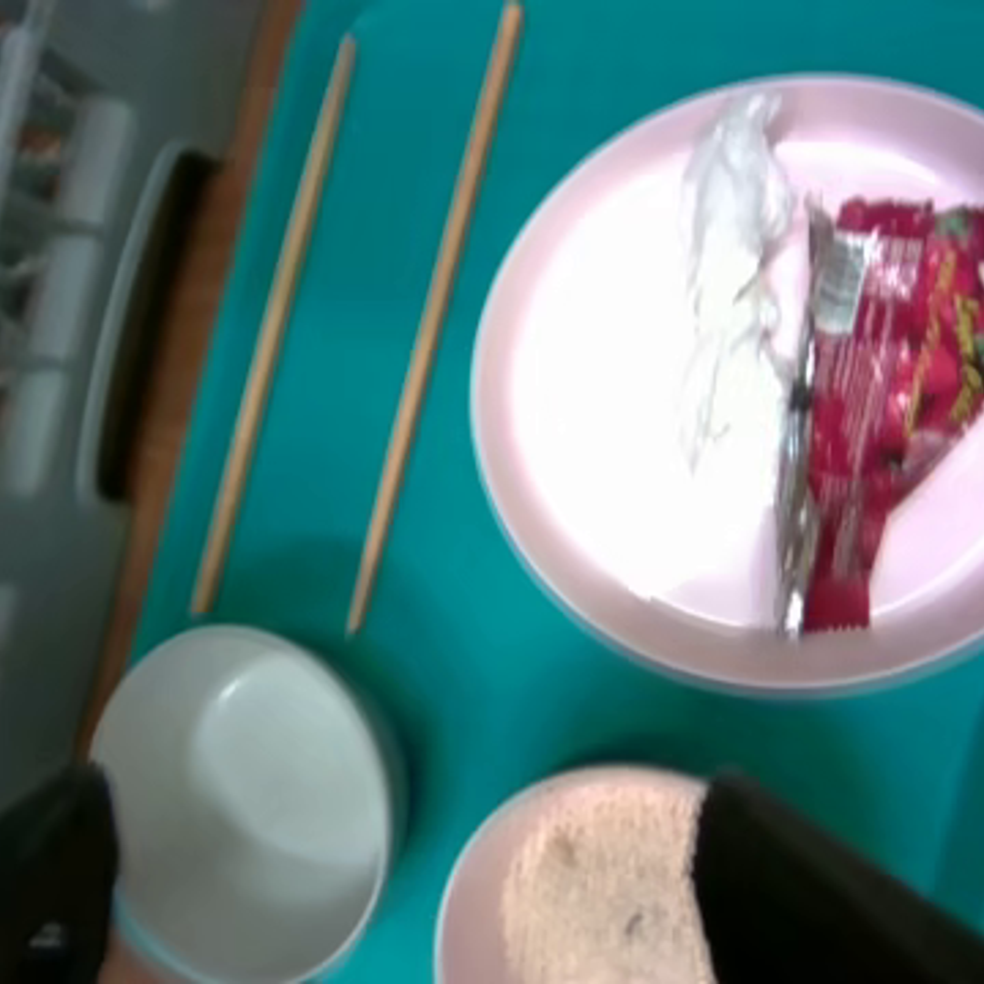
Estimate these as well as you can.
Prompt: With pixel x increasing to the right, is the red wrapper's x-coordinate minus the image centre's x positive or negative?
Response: Positive

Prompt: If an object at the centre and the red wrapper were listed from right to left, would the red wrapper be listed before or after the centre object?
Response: Before

